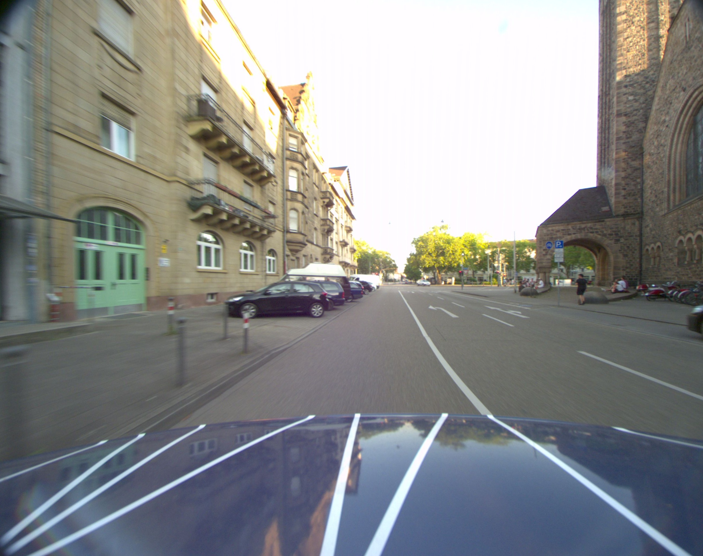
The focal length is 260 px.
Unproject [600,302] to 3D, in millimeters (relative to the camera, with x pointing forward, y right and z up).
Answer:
(13880, 13747, -1377)

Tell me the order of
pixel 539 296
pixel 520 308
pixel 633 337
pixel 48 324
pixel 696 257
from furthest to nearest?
pixel 539 296 > pixel 696 257 > pixel 520 308 > pixel 48 324 > pixel 633 337

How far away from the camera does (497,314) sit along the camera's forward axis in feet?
37.6

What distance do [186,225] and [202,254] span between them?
1.65 m

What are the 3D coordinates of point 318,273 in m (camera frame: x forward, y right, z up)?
(15.02, -1.95, 0.25)

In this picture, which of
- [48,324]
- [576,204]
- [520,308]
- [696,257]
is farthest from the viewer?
[576,204]

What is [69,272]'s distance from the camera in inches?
304

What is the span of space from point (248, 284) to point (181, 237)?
17.7ft

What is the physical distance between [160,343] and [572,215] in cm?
3286

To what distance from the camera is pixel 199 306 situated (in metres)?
12.0

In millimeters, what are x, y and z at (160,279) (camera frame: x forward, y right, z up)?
(10561, -7659, -78)

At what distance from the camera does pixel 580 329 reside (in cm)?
793

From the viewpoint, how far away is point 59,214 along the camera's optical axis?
749 cm

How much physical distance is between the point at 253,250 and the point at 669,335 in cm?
1862

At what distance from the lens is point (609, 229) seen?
74.5 feet

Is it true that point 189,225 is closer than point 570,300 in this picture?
Yes

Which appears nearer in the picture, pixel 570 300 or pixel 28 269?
pixel 28 269

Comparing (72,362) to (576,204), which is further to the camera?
(576,204)

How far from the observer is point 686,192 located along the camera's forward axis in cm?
1699

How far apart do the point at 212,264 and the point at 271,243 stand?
6.85 metres

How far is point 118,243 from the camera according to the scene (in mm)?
9247

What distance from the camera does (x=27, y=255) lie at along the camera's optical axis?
22.0 feet

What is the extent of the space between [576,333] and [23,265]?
1496cm
